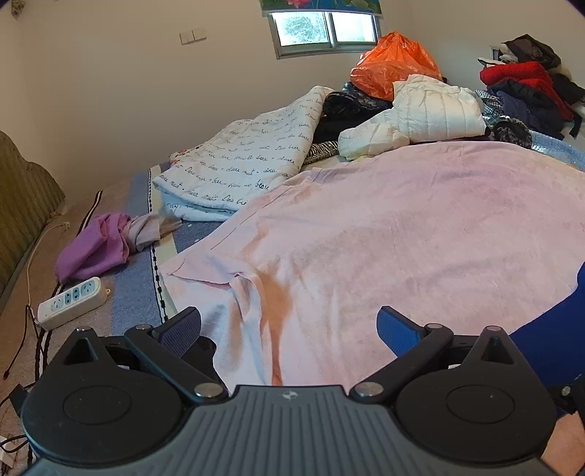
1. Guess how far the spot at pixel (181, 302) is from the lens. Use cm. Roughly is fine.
I'd estimate 38 cm.
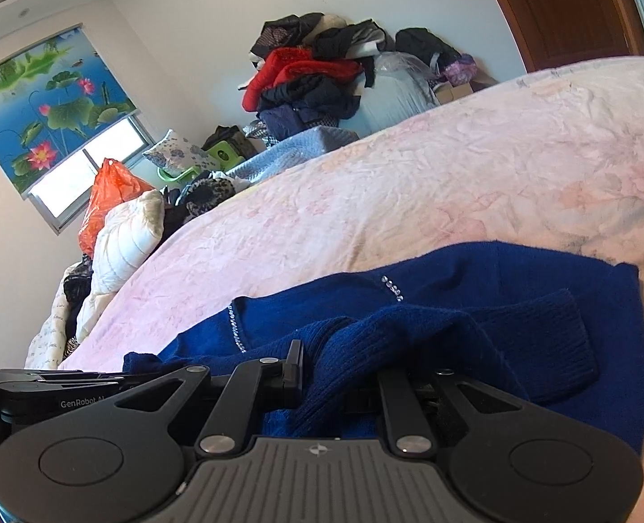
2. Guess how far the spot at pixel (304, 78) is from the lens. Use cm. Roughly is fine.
I'd estimate 156 cm.
